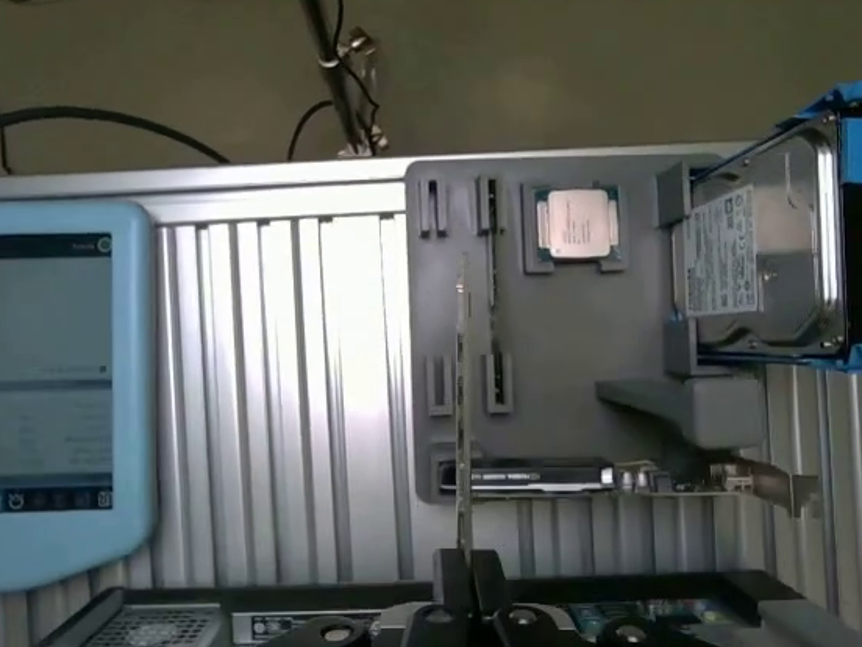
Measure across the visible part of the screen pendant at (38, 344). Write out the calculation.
True span ~ 22.4 cm
Opposite edges: (38, 202), (38, 585)
Span in the image = 585 - 202 = 383 px
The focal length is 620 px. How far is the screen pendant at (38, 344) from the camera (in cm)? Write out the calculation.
Depth = focal length * true span / span in the image = 620 * 22.4 / 383 = 36.3 cm
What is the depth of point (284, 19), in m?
1.256
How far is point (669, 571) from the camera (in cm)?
39.6
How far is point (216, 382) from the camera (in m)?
0.394
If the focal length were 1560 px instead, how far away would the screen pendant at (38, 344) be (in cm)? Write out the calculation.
Depth = focal length * true span / span in the image = 1560 * 22.4 / 383 = 91.2 cm
